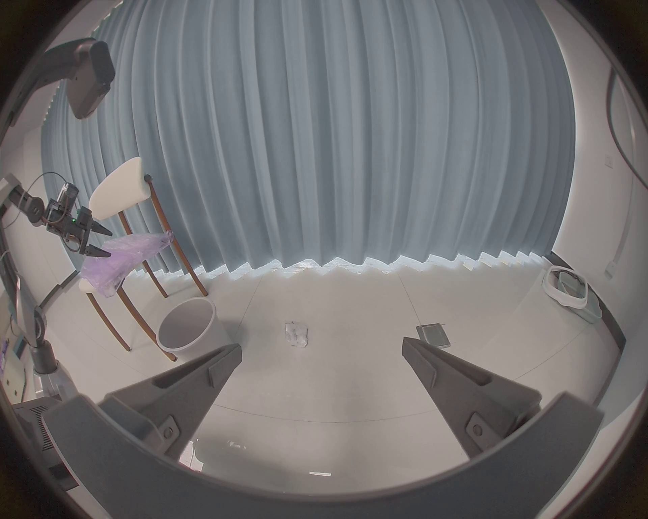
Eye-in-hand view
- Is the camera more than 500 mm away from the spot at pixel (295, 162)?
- yep
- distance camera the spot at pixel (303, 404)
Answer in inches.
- about 17.5 in
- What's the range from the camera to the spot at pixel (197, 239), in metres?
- about 0.978 m
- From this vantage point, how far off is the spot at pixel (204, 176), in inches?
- about 30.3 in
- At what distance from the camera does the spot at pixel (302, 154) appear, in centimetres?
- about 72.5 cm
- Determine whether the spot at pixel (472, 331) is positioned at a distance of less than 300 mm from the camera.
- nope
